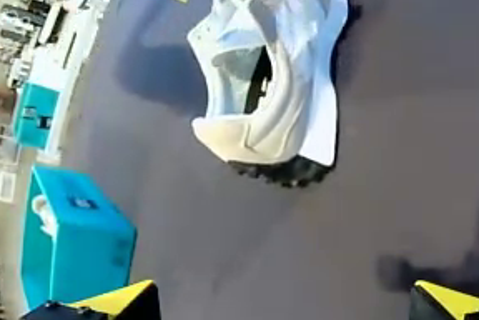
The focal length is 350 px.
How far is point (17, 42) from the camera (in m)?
4.957
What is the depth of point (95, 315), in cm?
7.0
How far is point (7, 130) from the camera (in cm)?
569.5
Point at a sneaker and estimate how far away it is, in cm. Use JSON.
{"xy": [275, 65], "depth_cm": 27.9}
